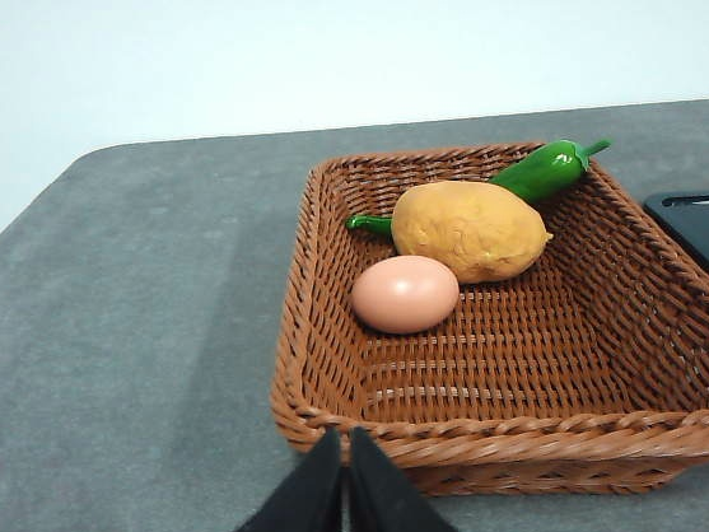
> Is the egg small enough across to fit a 0.1 metres opening? Return a boolean.
True
> Tell me the distance from the viewpoint to the wicker basket. Use meters. Tell me briefly.
Roughly 0.236 metres.
> Distance from camera: which is greater, the egg or the green pepper? Tell me briefly.
The green pepper, I'd say.
